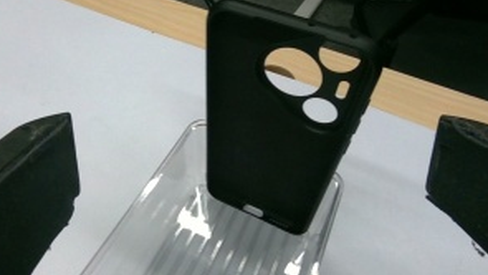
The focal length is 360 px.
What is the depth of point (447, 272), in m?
0.243
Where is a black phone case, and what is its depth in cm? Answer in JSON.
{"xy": [275, 149], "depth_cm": 20.2}
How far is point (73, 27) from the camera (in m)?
0.423
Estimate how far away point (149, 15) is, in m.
0.480
